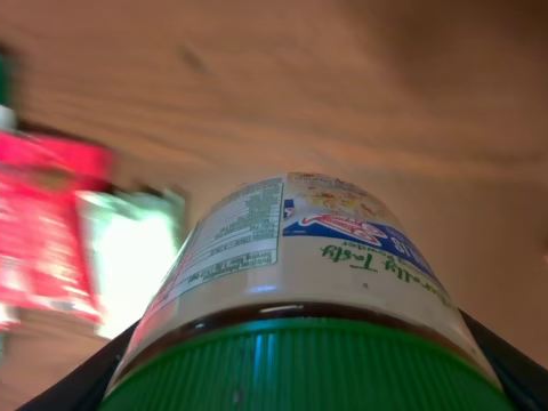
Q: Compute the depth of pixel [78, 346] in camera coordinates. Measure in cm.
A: 36.6 centimetres or so.
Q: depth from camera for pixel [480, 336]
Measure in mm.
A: I'd estimate 72 millimetres.
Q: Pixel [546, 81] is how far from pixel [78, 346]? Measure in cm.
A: My estimate is 45.3 centimetres.
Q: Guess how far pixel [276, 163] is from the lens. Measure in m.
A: Roughly 0.292 metres from the viewpoint.
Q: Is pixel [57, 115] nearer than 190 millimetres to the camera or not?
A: no
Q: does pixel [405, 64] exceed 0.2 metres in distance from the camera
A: yes
